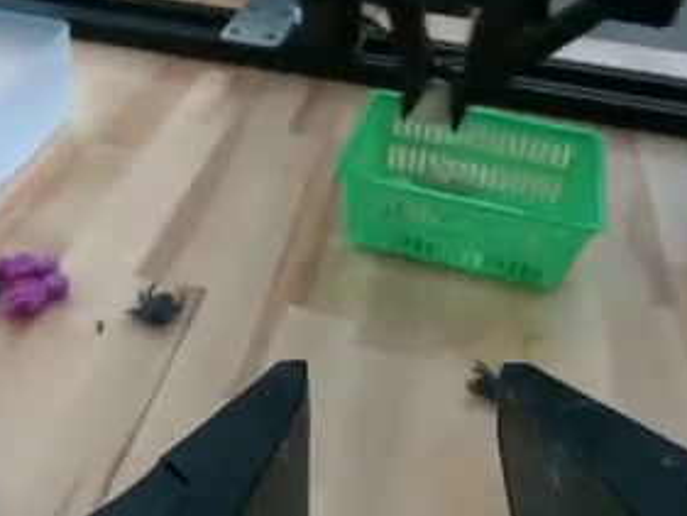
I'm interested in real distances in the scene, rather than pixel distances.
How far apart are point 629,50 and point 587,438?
2.398ft

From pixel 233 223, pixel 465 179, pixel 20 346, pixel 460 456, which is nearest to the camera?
pixel 460 456

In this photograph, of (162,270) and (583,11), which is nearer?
(583,11)

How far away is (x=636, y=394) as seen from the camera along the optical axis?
0.406m

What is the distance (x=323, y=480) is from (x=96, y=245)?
0.669ft

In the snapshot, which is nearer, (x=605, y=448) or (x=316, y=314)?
(x=605, y=448)

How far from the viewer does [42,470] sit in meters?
0.337

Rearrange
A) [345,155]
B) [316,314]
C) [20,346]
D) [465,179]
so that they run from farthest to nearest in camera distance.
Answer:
[465,179] > [345,155] > [316,314] > [20,346]

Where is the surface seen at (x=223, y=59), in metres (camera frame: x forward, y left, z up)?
(0.657, 0.100, 0.165)

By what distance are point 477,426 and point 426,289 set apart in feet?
0.331

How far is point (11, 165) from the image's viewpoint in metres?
0.500

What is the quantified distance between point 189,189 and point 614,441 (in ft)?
1.493

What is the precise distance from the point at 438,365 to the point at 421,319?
35 mm

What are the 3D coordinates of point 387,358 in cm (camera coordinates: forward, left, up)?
(41.0, -2.2, -5.2)

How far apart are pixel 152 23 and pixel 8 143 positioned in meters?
0.230

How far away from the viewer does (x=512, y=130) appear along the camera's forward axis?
1.692 feet

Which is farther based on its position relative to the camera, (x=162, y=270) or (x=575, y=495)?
(x=162, y=270)

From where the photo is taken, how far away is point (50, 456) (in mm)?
343

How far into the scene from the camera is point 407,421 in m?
0.377

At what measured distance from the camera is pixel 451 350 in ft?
1.370

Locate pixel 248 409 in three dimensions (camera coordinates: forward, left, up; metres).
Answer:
(0.089, 0.011, -0.017)

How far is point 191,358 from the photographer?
0.397m

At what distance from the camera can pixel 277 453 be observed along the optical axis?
7.7 cm
